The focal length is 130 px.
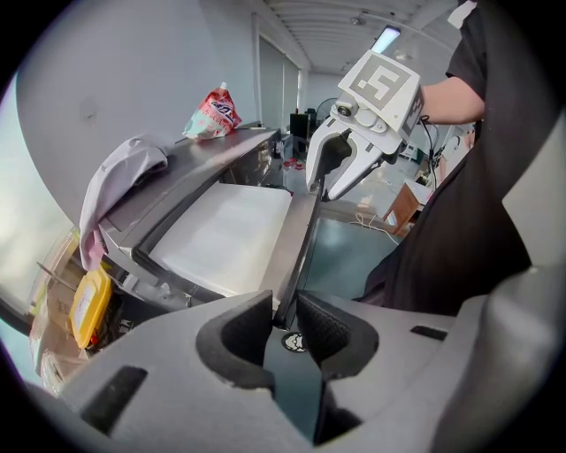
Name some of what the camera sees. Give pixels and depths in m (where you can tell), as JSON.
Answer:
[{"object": "panel", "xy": [232, 234], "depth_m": 0.164}, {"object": "pale cloth", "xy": [119, 174]}, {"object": "red pouch", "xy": [212, 113], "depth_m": 0.352}]

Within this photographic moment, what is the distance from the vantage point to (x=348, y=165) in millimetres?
156

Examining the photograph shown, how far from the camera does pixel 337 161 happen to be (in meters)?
0.20

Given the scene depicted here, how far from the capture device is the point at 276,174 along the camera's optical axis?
1.589 feet

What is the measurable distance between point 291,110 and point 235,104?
3094mm

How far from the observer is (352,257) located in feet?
3.39

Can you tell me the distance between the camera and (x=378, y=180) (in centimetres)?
225.2

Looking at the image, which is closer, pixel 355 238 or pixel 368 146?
pixel 368 146

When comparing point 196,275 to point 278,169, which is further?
point 278,169

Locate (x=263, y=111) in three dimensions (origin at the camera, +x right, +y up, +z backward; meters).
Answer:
(-0.296, 1.779, -1.681)

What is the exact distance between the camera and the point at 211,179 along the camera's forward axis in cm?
19.3

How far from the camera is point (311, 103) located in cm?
386.3

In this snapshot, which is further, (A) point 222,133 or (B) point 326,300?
(A) point 222,133

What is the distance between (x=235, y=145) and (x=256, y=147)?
6.0cm

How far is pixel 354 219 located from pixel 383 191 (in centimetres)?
126.5

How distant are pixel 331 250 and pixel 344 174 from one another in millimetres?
1026

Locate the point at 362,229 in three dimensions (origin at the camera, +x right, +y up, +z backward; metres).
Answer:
(0.812, -0.041, -1.238)

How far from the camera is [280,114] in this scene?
9.088 ft
